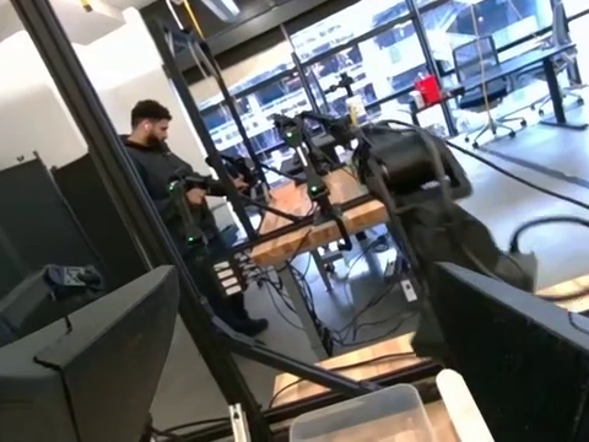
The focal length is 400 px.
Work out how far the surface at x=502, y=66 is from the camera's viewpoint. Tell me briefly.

Estimated at 13.9 ft.

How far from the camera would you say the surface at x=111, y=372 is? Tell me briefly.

Looks like 0.2 ft.

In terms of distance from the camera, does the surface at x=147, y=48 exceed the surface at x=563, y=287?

Yes.

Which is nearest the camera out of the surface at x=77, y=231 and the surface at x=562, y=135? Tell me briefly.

Closer: the surface at x=77, y=231

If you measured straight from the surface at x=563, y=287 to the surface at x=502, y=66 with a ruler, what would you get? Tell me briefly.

Just about 13.9 ft.

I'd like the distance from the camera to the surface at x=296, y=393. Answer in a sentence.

I'd say 2.6 ft.

